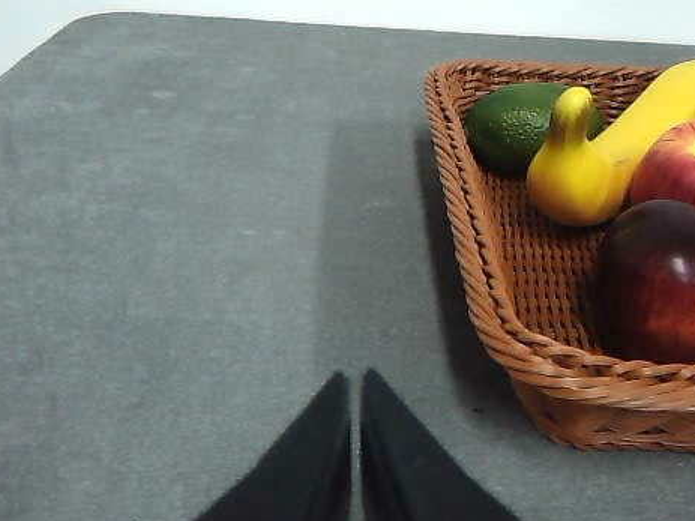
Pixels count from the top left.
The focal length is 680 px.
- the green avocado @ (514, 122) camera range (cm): 39.6
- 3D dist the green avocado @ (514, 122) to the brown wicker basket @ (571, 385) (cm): 21.9
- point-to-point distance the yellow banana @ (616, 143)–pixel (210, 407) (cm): 24.2
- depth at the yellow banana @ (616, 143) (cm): 35.4
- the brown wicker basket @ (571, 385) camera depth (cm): 21.5
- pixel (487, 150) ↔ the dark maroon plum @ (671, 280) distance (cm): 17.5
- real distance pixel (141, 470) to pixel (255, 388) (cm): 5.4
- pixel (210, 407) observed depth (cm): 27.2
